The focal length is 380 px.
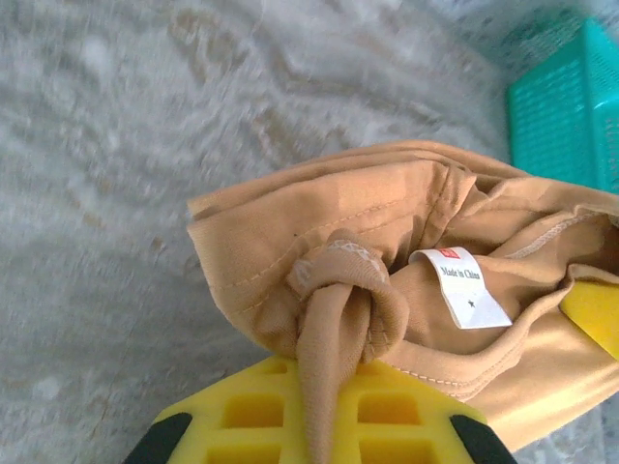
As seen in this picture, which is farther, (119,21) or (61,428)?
(119,21)

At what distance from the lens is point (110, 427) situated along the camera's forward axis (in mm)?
190

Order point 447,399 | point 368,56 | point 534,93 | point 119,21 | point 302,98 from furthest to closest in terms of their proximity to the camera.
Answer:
1. point 534,93
2. point 368,56
3. point 302,98
4. point 119,21
5. point 447,399

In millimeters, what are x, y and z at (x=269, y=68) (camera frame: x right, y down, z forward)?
(-32, -119, 273)

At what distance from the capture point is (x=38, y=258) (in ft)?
0.59

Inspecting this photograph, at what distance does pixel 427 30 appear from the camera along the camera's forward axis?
1.329 ft

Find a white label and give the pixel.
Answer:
(462, 287)

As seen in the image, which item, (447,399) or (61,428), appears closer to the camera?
(447,399)

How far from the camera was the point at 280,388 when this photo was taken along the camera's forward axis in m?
0.07

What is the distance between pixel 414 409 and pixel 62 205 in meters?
0.19

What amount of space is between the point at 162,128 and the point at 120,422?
0.532ft

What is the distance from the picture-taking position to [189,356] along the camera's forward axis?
218mm

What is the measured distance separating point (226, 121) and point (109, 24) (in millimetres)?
81

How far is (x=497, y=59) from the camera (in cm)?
50.3

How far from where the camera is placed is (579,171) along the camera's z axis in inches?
15.65

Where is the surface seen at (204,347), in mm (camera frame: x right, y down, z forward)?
(-65, 68, 224)

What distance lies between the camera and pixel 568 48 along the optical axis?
42.1 centimetres

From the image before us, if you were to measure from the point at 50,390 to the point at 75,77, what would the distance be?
6.16 inches
